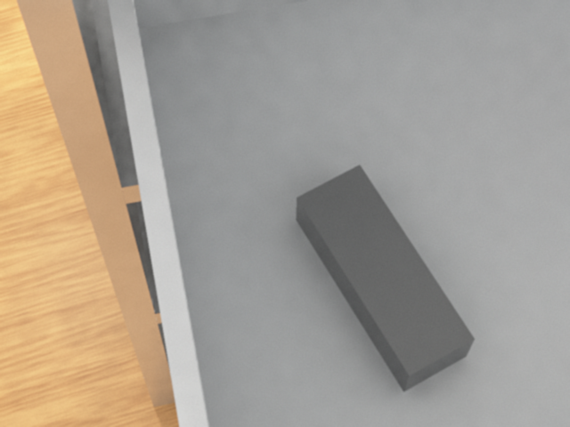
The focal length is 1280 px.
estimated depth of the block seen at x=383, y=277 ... 479 mm
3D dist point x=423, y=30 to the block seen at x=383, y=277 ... 125 mm
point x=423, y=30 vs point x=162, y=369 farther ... point x=162, y=369
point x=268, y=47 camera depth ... 544 mm
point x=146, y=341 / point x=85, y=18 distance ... 279 mm
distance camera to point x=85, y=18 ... 462 mm
